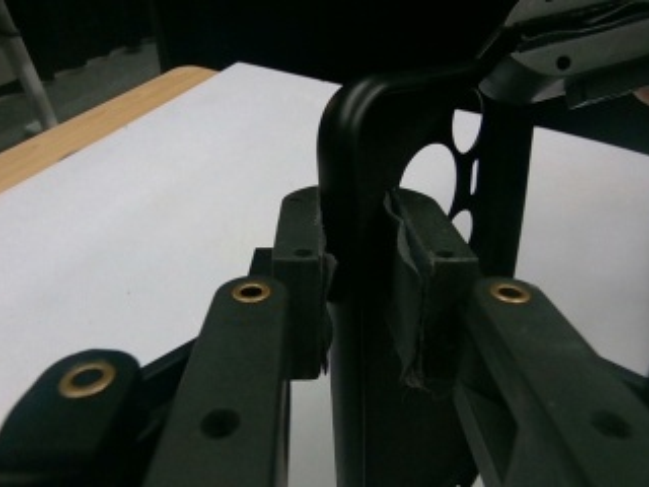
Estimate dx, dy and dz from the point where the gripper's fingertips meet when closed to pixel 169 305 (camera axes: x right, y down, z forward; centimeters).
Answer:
(-10.9, 3.7, 17.0)

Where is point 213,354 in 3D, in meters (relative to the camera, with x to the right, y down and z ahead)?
(-0.015, 0.015, 0.061)

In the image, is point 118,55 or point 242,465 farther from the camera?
point 118,55

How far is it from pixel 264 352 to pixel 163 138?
42.1 cm

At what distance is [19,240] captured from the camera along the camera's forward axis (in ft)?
1.062

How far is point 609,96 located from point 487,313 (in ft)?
0.253

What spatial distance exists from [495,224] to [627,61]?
0.192 ft

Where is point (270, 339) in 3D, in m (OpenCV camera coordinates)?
(-0.008, 0.014, 0.064)

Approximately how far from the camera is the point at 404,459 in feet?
0.471

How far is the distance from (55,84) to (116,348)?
2.222 m

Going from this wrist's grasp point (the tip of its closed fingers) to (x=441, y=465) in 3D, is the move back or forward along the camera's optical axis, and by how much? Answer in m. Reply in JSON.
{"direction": "forward", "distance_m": 0.048}

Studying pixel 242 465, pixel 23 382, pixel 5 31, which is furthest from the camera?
pixel 5 31

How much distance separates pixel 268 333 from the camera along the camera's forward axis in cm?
6.5

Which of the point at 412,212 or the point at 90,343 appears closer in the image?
the point at 412,212

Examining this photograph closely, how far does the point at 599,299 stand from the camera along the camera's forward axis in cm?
29.2

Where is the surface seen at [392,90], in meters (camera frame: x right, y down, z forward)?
(0.015, -0.034, 0.097)

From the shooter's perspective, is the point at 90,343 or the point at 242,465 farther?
the point at 90,343

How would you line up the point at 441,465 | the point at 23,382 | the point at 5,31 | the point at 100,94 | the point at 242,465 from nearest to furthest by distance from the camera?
the point at 242,465 → the point at 441,465 → the point at 23,382 → the point at 5,31 → the point at 100,94

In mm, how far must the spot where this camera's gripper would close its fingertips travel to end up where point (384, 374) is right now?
33

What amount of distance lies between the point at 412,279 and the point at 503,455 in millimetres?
33

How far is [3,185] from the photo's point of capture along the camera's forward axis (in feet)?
1.331

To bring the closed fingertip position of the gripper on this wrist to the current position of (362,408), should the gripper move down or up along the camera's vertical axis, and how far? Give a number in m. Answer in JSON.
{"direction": "down", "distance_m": 0.041}

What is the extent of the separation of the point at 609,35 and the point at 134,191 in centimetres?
35.4

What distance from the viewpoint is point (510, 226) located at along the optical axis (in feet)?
0.478

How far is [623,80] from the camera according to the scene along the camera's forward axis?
10.6cm

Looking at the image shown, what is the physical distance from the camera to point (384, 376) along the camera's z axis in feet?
0.383

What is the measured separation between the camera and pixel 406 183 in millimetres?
384
